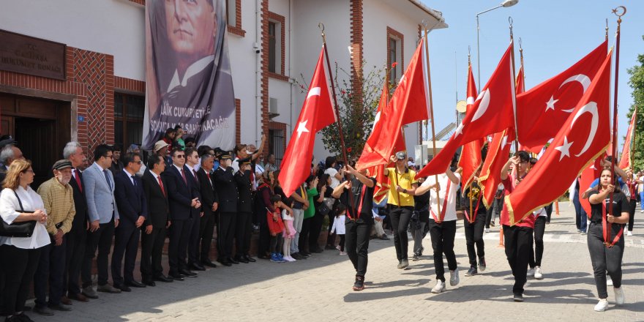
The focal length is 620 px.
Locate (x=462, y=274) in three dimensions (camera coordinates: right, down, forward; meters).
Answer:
(2.39, 1.92, 10.52)

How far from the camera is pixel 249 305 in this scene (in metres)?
8.06

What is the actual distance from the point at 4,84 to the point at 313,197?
6.20 meters

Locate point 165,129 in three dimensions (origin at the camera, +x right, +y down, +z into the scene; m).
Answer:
(-3.50, -0.71, 13.88)

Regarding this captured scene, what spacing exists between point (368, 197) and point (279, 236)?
357cm

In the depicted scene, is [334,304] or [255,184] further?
[255,184]

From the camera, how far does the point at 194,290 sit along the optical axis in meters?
8.95

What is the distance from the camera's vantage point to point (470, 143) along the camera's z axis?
998cm

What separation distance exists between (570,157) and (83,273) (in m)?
6.46

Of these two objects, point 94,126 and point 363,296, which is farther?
point 94,126

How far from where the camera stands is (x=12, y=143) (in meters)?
7.79

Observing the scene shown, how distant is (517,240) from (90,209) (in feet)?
18.8

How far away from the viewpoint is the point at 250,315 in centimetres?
748

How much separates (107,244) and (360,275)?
3.58m

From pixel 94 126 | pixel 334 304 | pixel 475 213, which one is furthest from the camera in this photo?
pixel 94 126

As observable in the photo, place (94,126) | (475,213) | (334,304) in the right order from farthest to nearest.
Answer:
(94,126), (475,213), (334,304)

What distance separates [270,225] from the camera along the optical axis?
11969mm

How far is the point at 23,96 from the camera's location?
11.1 metres

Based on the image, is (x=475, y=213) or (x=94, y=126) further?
(x=94, y=126)

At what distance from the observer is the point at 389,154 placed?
887 centimetres

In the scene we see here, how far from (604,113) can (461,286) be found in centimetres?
330

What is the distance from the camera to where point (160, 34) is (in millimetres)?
13930

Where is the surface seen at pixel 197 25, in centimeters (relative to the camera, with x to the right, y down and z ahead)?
(-300, -325, 1492)
